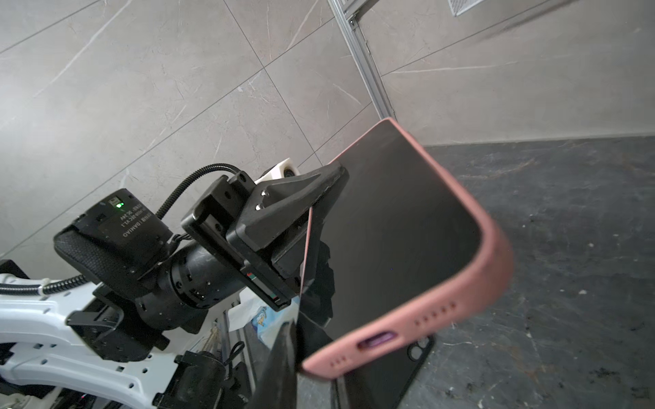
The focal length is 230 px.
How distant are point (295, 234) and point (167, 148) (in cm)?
53.3

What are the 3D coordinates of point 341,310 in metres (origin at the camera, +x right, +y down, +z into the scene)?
(0.009, 0.033, 0.075)

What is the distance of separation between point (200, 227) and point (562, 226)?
0.461 m

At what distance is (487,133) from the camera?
562 mm

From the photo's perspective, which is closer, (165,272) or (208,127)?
(165,272)

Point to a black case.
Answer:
(390,364)

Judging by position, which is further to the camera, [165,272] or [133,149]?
[133,149]

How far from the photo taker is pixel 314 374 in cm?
6.9

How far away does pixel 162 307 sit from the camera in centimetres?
17.7

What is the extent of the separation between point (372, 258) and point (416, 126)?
75.1cm

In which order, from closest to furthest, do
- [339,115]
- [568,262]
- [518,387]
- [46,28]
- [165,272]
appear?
[165,272], [518,387], [568,262], [46,28], [339,115]

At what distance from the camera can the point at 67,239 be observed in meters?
0.160

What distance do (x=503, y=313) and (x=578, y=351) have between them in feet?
0.212

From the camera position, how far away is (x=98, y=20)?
455 mm

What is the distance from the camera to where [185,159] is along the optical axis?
1.850ft

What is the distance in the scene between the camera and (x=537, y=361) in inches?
9.59

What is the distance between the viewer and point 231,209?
0.558ft

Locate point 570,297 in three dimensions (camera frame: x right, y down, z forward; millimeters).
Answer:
(296, 100, 266)

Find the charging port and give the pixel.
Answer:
(375, 341)
